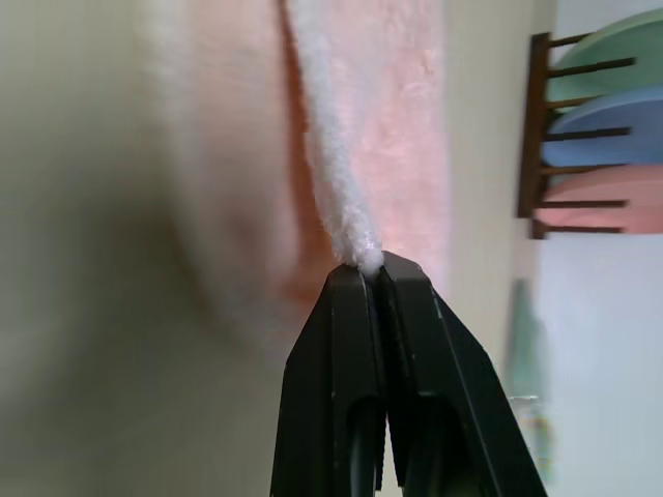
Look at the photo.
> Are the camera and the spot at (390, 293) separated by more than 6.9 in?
nope
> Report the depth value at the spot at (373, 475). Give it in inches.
approximately 2.5 in
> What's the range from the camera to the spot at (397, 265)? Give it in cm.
approximately 7.9 cm
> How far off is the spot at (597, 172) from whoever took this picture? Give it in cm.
approximately 42.8 cm
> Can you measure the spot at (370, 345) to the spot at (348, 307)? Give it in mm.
approximately 9 mm
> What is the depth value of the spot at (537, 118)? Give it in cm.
approximately 46.2 cm
